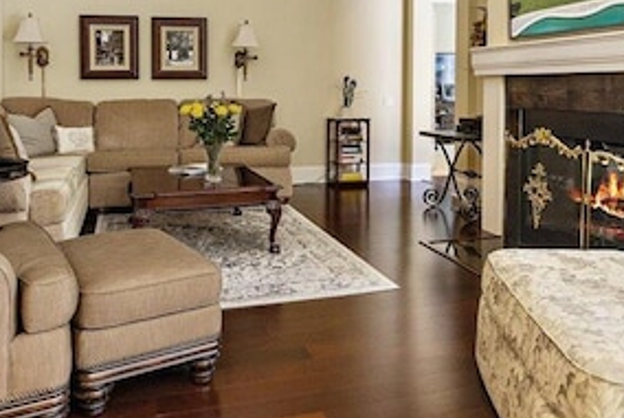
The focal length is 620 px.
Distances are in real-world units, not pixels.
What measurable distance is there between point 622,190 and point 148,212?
2.75 metres

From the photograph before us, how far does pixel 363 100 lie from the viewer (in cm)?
719

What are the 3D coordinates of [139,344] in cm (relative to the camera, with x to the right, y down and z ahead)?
(-60, 46, 220)

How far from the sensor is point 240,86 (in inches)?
265

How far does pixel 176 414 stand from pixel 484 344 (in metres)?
1.11

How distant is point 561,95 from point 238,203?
2106 millimetres

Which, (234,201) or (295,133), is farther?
(295,133)

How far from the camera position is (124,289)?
2.12 m

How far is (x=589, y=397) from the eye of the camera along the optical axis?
1495 mm

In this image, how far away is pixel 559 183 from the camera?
396 cm

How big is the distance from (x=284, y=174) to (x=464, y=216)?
161 centimetres

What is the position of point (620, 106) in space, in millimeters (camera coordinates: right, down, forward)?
(1687, -572, 3356)

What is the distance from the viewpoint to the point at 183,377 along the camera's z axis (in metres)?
2.47

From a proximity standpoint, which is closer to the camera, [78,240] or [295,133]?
[78,240]

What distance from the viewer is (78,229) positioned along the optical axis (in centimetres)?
445

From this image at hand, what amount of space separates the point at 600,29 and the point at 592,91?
0.35 meters

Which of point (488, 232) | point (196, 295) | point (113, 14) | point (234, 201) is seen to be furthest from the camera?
point (113, 14)

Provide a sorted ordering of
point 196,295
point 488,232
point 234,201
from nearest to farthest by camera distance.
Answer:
point 196,295 < point 234,201 < point 488,232

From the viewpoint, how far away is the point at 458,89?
615 centimetres

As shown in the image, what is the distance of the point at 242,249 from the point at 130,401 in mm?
1913

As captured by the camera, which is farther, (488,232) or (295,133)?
(295,133)

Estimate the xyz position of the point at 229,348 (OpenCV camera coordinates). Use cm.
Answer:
(-36, 58, 272)

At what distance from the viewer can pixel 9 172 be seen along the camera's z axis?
3155mm
